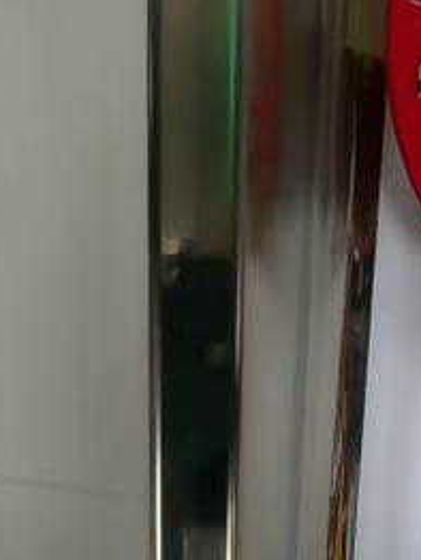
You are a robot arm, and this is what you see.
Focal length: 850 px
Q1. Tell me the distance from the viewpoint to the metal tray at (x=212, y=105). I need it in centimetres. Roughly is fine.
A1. ~10 cm

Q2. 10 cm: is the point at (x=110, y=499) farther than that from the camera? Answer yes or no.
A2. yes

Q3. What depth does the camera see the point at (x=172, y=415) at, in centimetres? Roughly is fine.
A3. ~11 cm

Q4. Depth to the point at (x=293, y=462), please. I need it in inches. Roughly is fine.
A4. ~5 in

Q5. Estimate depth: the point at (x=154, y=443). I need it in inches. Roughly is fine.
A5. ~4 in

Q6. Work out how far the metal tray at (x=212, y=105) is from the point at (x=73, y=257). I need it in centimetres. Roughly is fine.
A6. ~5 cm

